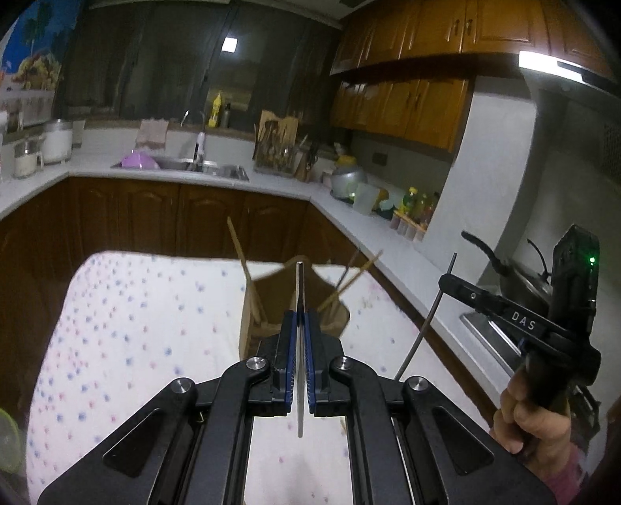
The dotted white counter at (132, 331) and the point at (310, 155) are 150.8 cm apart.
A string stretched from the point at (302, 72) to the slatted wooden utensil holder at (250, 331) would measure 200.9 cm.
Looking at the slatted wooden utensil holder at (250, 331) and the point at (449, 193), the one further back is the point at (449, 193).
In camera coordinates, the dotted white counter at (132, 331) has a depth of 31.9 cm.
